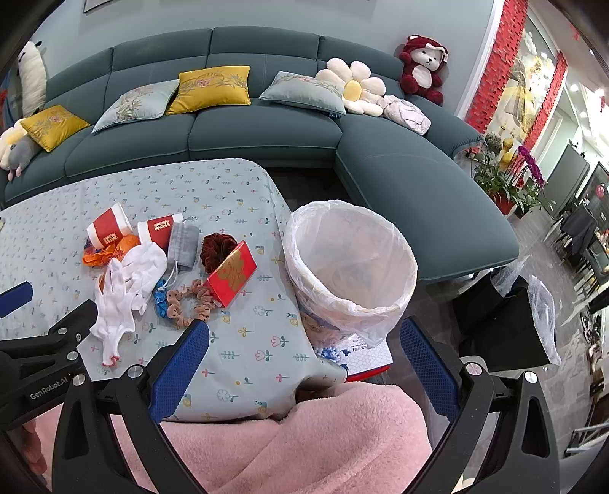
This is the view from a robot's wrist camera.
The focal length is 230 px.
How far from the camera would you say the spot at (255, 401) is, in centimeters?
25.2 centimeters from the camera.
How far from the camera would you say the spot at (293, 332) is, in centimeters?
32.1 centimeters from the camera.
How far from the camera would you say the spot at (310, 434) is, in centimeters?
18.5 centimeters from the camera.
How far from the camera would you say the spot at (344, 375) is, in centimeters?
40.8 centimeters from the camera.
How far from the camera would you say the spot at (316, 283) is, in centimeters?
34.9 centimeters from the camera.
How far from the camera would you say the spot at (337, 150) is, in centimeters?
101.6 centimeters from the camera.
